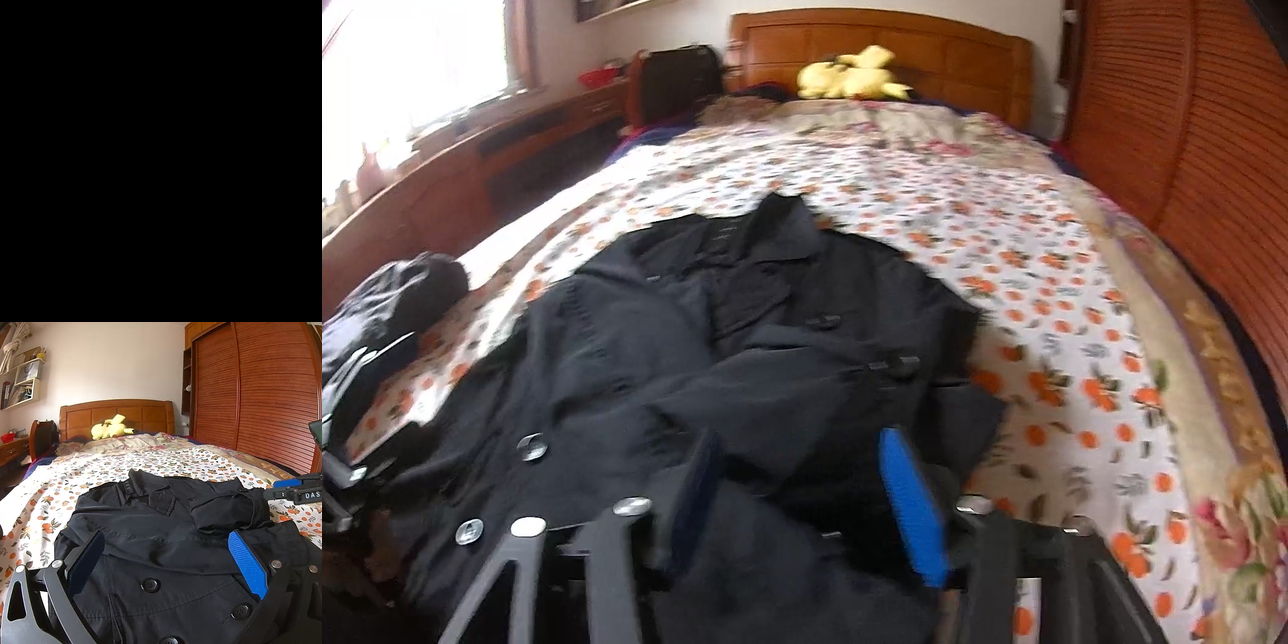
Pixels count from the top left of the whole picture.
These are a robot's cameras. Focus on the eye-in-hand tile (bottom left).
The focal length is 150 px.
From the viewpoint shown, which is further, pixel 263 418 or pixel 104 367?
pixel 104 367

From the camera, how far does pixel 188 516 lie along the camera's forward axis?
14.02 inches

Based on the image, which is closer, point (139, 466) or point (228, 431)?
point (139, 466)

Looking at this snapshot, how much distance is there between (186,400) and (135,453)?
1409 millimetres

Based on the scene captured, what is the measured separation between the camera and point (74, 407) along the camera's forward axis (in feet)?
4.882

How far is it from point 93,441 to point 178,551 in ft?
5.060

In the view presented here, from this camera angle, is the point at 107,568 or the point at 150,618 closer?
the point at 150,618

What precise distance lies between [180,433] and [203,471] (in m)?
1.550

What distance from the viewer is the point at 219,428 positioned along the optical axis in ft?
4.278

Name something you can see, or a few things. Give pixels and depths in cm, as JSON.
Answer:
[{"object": "wooden headboard", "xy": [141, 413], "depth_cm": 178.0}, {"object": "yellow plush toy", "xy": [110, 429], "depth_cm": 152.8}, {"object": "slatted wardrobe", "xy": [262, 396], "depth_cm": 76.2}, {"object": "black buttoned coat", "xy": [158, 540], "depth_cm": 26.8}, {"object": "flowered bedspread", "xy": [108, 468], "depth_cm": 74.9}]

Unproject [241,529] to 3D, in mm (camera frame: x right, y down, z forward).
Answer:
(156, 88, 256)

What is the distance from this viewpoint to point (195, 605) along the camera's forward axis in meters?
0.145

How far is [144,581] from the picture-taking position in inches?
7.33

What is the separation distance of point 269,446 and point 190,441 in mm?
840

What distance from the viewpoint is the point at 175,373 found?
1.784 m

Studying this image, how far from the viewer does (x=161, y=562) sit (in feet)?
0.681

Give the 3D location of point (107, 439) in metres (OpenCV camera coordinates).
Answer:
(-0.559, -0.457, 1.475)

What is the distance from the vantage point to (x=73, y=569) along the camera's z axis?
6.2 cm
